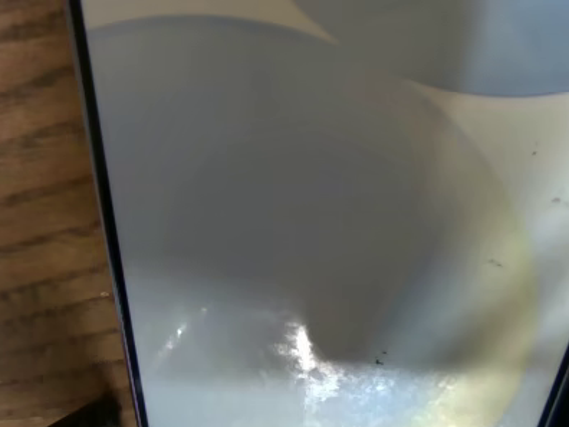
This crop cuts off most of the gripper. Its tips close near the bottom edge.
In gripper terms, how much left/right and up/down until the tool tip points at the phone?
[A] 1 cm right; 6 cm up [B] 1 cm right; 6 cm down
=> A
